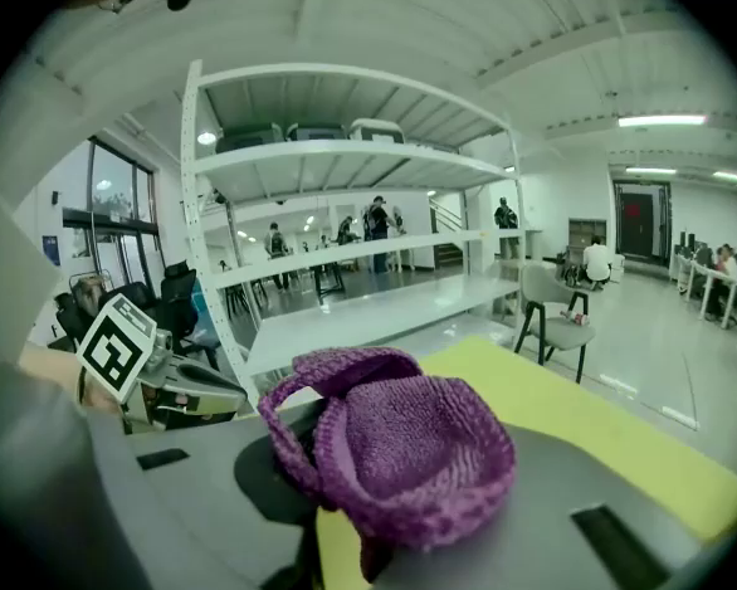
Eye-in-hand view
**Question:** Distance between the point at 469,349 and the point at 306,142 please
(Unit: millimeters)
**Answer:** Somewhere around 867 millimeters.

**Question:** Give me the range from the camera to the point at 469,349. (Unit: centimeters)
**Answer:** 42.9 centimeters, roughly.

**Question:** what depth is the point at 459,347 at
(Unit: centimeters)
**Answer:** It's roughly 44.2 centimeters from the lens.

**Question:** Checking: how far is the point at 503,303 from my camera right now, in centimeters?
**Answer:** Roughly 212.4 centimeters.

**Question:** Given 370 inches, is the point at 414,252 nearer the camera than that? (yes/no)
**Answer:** Yes.

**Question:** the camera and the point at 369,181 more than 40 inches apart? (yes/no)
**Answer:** Yes.

